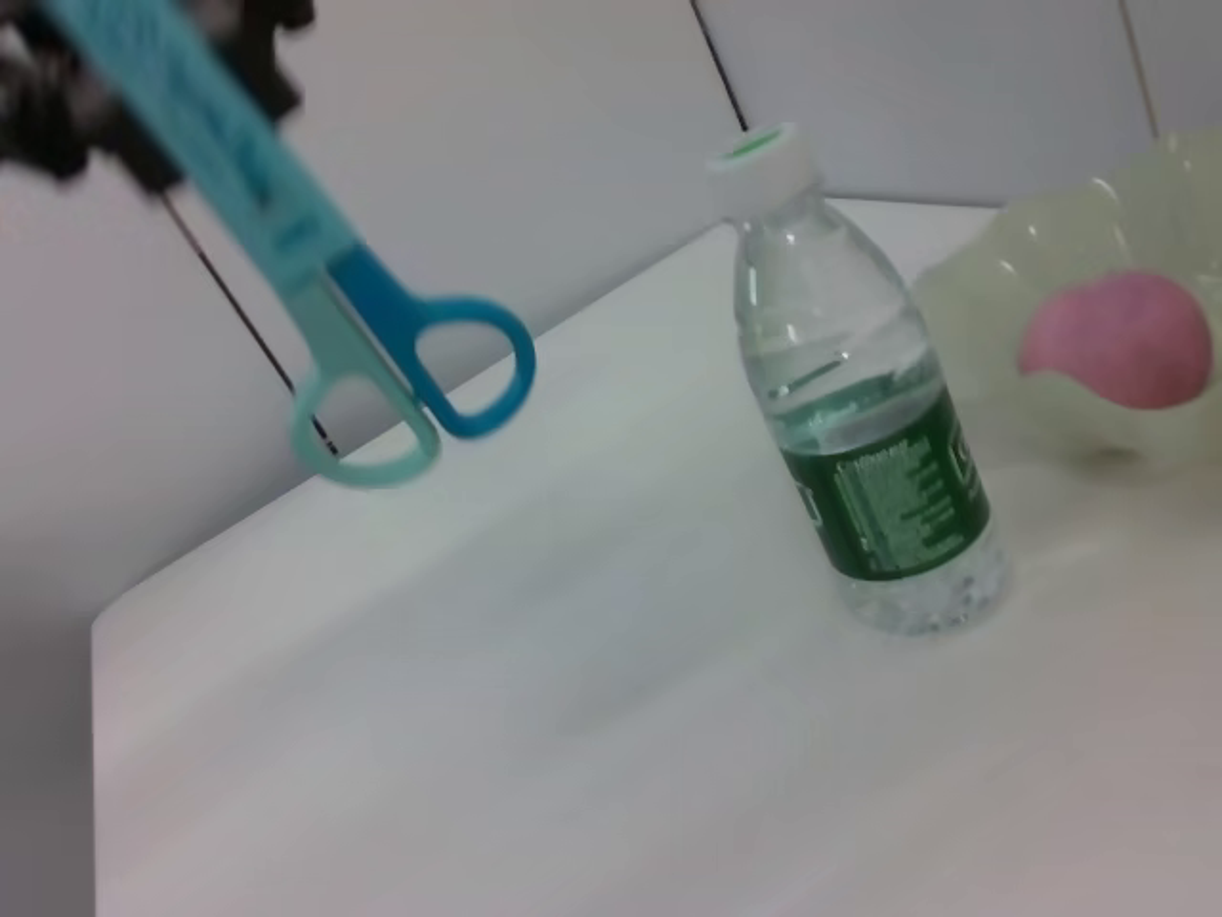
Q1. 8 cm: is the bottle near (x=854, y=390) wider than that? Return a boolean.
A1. false

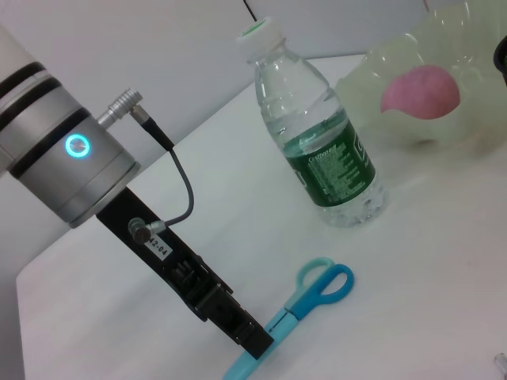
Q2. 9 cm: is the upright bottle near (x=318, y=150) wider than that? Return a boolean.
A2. false

